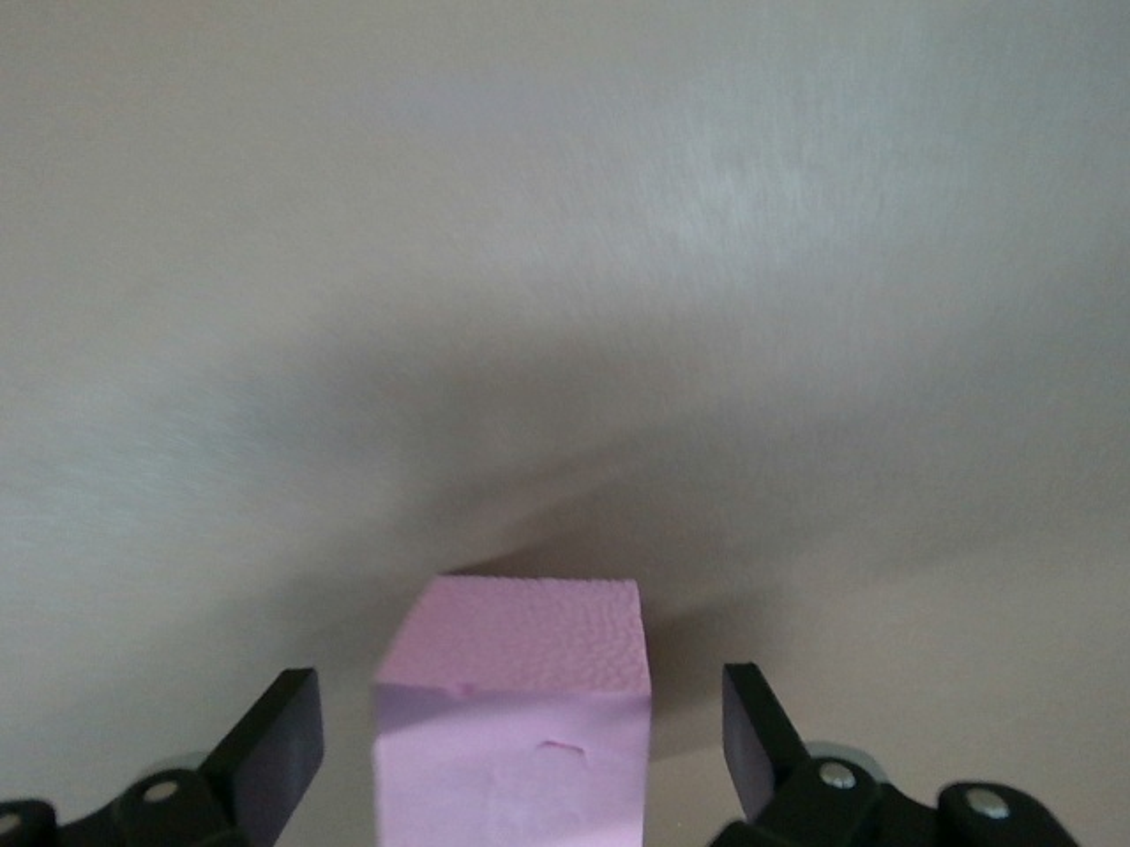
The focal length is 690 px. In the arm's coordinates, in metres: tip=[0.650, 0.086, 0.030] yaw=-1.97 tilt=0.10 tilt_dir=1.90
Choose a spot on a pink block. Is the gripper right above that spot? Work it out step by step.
Pink block: pixel (512, 687)
Where the gripper would land: (524, 674)
Gap right in the picture ~ 0.001 m
Gap up in the picture ~ 0.011 m
Picture right, in the arm's axes = (cos(yaw), sin(yaw)) = (cos(-1.97), sin(-1.97)) = (-0.389, -0.921)
Picture up, in the arm's axes = (-sin(yaw), cos(yaw)) = (0.921, -0.389)
Move = gap right * picture right + gap up * picture up = 0.001 * (-0.389, -0.921) + 0.011 * (0.921, -0.389) = (0.010, -0.005) m
Goal = tip + move = (0.650, 0.086) + (0.010, -0.005) = (0.660, 0.081) m
Distance to move = sqrt(0.010**2 + (-0.005)**2) = 0.011 m
Lined up (within 0.02 m)? 0.011 < 0.02, so yes
